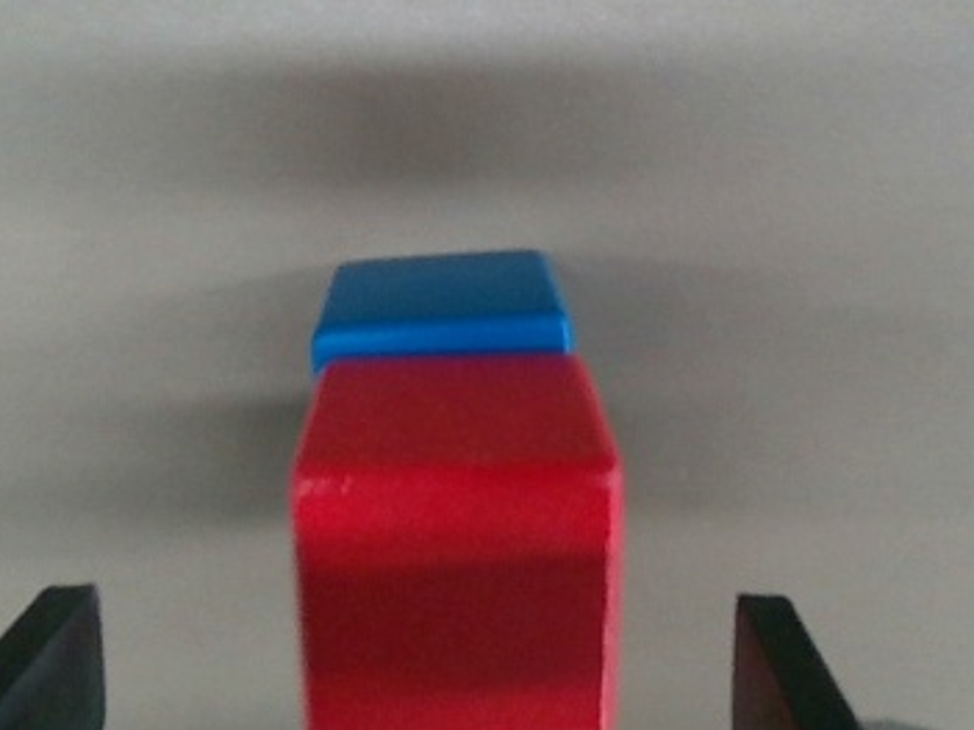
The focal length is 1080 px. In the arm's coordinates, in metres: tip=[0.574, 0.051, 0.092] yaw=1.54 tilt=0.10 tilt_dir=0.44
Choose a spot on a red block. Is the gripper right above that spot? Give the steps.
Red block: at (456, 584)
Going straight down, the gripper lands at: (427, 616)
Error right in the image ≈ 0.004 m
Error up in the image ≈ 0.005 m
Image right, in the arm's axes = (cos(yaw), sin(yaw)) = (cos(1.54), sin(1.54)) = (0.031, 1.000)
Image up, in the arm's axes = (-sin(yaw), cos(yaw)) = (-1.000, 0.031)
Move = error right * image right + error up * image up = 0.004 * (0.031, 1.000) + 0.005 * (-1.000, 0.031) = (-0.005, 0.004) m
New position = tip + move = (0.574, 0.051) + (-0.005, 0.004) = (0.569, 0.055) m
Length of the move = sqrt((-0.005)^2 + 0.004^2) = 0.006 m
Lined up (within 0.02 m)? 0.006 < 0.02, so yes
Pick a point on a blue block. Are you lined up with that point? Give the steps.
Blue block: at (442, 306)
Going straight down, the gripper lands at: (427, 616)
Error right in the image ≈ 0.003 m
Error up in the image ≈ 0.032 m
Image right, in the arm's axes = (cos(yaw), sin(yaw)) = (cos(1.54), sin(1.54)) = (0.031, 1.000)
Image up, in the arm's axes = (-sin(yaw), cos(yaw)) = (-1.000, 0.031)
Move = error right * image right + error up * image up = 0.003 * (0.031, 1.000) + 0.032 * (-1.000, 0.031) = (-0.032, 0.004) m
New position = tip + move = (0.574, 0.051) + (-0.032, 0.004) = (0.542, 0.055) m
Length of the move = sqrt((-0.032)^2 + 0.004^2) = 0.032 m
Lined up (within 0.02 m)? 0.032 >= 0.02, so no
